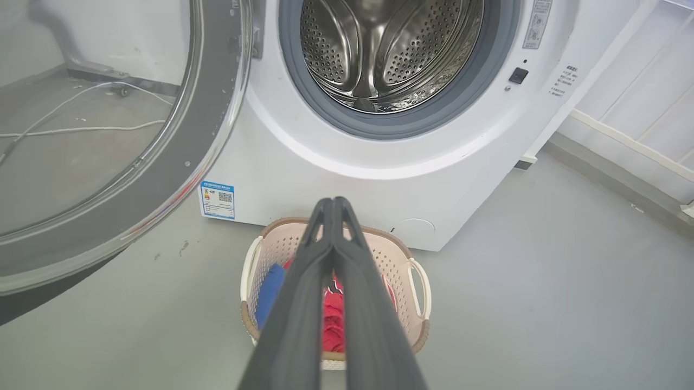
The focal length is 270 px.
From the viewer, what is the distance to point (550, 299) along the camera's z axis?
72.2 cm

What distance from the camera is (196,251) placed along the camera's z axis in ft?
1.92

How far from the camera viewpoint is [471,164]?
1.677 feet

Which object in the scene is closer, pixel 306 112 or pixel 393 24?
pixel 306 112

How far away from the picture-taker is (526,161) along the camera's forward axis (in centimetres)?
123.6

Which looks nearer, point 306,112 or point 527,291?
point 306,112

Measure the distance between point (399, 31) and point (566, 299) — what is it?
2.951 ft

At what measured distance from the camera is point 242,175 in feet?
1.74

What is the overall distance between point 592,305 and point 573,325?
5.38 inches

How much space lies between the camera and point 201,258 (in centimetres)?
57.5

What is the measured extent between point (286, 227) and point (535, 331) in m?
0.66

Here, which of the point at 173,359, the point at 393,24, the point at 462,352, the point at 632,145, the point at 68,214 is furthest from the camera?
the point at 632,145

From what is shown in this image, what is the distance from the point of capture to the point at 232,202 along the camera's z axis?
0.58 m

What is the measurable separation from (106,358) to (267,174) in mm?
401

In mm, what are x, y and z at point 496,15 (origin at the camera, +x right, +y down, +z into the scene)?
(217, -247, 365)

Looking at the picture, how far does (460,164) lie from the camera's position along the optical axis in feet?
1.68

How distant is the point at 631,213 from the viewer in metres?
1.20

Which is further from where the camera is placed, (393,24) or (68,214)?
(393,24)

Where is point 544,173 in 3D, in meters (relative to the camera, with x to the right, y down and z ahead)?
(1.005, -0.080, 1.307)

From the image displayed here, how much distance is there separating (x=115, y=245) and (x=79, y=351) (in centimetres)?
35.7

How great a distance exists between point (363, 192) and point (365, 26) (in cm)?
46.7

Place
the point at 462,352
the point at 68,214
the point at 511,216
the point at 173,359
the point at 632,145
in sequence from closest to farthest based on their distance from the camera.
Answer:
the point at 68,214 < the point at 173,359 < the point at 462,352 < the point at 511,216 < the point at 632,145

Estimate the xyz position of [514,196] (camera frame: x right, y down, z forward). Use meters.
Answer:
(0.698, 0.031, 1.076)
